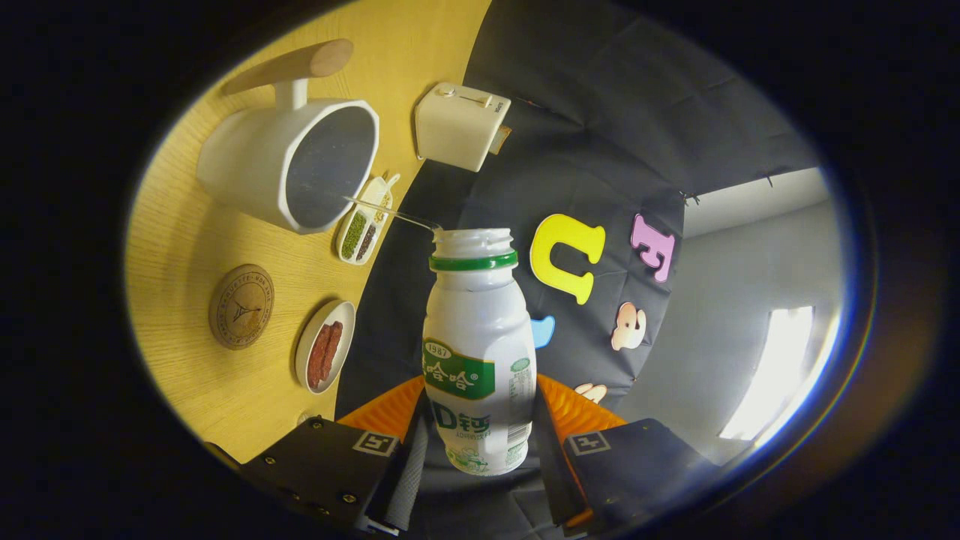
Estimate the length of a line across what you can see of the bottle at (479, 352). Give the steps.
Real size ≈ 4.6 cm
Endpoints: (422, 352), (534, 352)
Size in the image = 534 − 422 = 112 px
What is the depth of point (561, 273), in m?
0.65
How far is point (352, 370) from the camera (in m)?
0.52
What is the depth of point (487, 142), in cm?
37.5
